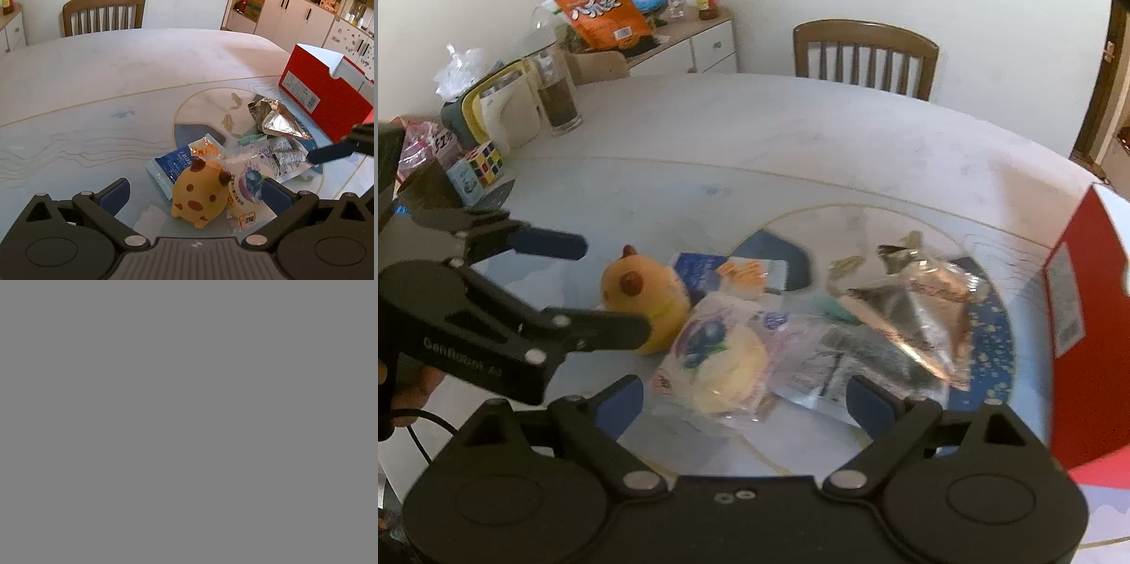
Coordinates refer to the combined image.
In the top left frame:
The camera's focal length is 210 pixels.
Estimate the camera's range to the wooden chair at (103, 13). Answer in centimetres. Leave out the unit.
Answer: 94.5
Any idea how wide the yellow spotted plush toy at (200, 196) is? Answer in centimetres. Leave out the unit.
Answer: 5.0
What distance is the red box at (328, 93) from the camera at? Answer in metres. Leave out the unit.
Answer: 0.331
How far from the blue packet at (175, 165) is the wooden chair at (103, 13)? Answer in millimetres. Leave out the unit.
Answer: 1116
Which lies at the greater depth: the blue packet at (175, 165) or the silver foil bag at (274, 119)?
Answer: silver foil bag
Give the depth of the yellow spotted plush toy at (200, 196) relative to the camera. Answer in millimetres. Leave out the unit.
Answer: 161
